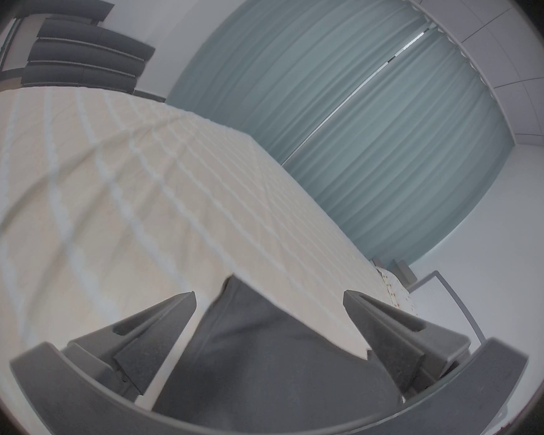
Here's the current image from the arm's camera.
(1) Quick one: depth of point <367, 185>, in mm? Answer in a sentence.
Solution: The depth is 1282 mm.
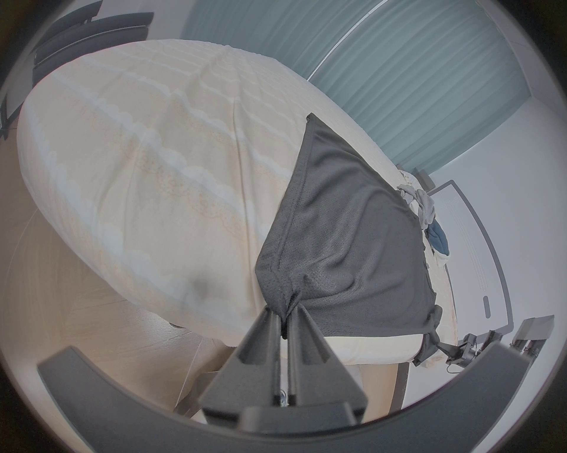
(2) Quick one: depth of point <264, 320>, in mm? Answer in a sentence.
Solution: The depth is 72 mm.
